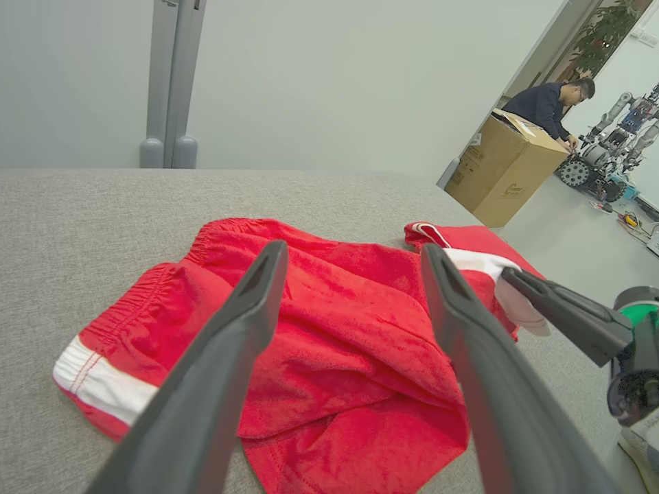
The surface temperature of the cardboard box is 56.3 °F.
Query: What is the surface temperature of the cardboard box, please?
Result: 56.3 °F
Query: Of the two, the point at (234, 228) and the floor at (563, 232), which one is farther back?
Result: The floor at (563, 232).
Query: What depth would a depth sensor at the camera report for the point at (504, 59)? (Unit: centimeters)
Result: 89.3 cm.
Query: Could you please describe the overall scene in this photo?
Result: A piece of red fabric with white trim lies on a grey textured surface, with two dark gripper fingers in the foreground and another gripper touching the fabric on the right. Behind it are pale panels, and in the upper right a person leans over beside a cardboard box. Some robotic equipment stands on the floor nearby.
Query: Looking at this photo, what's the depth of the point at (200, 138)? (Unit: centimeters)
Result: 65.6 cm.
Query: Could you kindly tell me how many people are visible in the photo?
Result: There is one person visible.
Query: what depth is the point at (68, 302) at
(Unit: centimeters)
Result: 21.6 cm.
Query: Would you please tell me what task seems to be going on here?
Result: Robot grippers appear to be handling a red and white garment, perhaps to fold or spread it.
